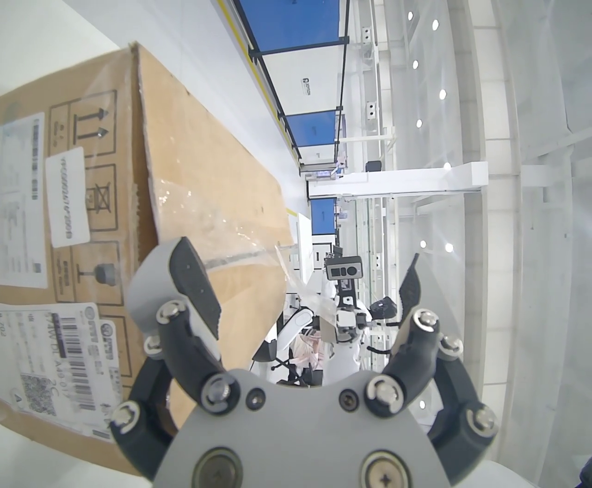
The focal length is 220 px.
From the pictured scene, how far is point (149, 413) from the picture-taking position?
65mm

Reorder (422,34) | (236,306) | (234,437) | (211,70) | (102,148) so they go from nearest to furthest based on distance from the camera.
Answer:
(234,437)
(102,148)
(236,306)
(211,70)
(422,34)

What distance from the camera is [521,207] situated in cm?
376.1

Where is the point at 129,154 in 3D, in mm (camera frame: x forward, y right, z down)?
(102, -84, -43)

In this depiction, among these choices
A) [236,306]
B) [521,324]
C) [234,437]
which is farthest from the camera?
[521,324]

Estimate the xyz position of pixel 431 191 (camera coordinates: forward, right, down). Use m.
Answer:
(4.878, 2.886, -1.170)

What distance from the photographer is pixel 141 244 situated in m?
0.105

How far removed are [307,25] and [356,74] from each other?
12.095 feet

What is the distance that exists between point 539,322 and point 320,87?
497.0cm

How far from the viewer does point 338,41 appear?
2313 mm

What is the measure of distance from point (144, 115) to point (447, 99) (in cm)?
604.6

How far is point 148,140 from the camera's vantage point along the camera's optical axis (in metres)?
0.105

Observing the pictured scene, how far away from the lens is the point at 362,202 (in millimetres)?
6479

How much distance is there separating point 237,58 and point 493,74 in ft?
14.872

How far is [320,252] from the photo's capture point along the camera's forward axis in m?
3.121

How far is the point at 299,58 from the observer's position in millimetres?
2554

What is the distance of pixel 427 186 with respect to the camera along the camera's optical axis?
16.153 feet

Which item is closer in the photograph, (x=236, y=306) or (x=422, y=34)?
(x=236, y=306)

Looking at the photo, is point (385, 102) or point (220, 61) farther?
point (385, 102)

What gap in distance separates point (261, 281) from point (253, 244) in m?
0.050

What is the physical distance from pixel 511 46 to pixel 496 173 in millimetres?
2232

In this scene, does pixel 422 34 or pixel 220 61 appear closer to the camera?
pixel 220 61

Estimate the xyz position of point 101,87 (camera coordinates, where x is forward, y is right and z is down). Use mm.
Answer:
(102, -101, -79)
